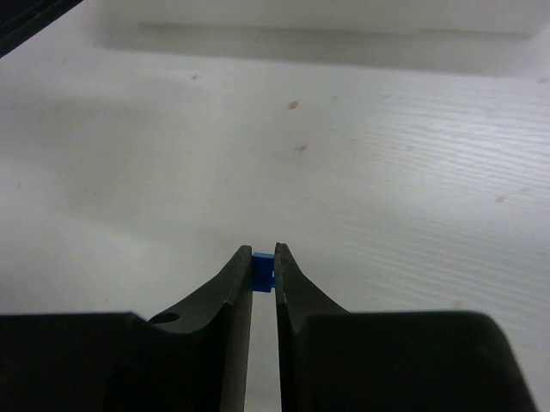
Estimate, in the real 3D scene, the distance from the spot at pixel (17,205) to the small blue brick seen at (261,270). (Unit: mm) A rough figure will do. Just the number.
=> 228
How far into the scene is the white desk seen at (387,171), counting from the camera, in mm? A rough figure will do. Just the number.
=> 188
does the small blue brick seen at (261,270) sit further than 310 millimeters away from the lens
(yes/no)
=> no
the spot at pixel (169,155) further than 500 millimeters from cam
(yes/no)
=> no
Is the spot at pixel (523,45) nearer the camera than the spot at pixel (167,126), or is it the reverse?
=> spot at pixel (523,45)
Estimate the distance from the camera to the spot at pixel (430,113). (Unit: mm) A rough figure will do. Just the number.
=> 182
